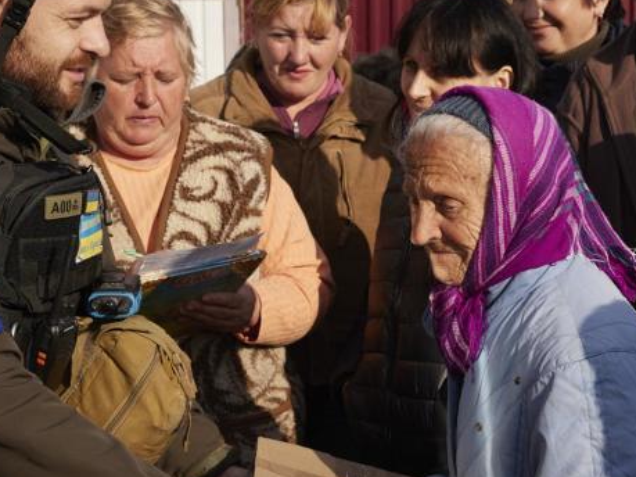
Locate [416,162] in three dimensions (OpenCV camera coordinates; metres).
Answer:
(0.18, -0.13, 2.44)

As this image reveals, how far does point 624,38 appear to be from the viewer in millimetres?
3969

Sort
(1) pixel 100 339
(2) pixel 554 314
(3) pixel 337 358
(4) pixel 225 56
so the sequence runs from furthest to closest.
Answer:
(4) pixel 225 56, (3) pixel 337 358, (1) pixel 100 339, (2) pixel 554 314

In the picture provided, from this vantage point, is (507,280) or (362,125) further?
(362,125)

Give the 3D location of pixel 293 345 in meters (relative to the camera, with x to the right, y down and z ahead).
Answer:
(-0.08, 0.33, 4.21)

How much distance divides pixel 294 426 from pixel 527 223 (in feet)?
5.66

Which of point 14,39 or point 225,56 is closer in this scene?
point 14,39

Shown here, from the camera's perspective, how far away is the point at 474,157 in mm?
2347

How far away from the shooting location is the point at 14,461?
233 centimetres

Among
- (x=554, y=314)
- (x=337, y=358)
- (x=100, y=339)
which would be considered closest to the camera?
(x=554, y=314)

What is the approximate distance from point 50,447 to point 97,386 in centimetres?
53

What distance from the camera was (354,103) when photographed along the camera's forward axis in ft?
14.4

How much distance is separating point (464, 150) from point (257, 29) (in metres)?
2.22

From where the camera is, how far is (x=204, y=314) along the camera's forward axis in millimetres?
3669

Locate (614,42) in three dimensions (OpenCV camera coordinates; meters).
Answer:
(0.88, -0.58, 4.00)

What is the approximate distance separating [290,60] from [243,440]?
127 cm

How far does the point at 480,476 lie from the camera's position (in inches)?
89.5

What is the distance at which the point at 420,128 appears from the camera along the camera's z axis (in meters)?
2.45

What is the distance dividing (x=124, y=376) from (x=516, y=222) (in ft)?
3.11

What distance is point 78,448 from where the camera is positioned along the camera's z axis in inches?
92.3

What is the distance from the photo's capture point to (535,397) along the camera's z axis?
2.18 m

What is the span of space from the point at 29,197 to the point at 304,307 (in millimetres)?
1404

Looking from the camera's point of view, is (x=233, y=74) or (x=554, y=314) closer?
(x=554, y=314)
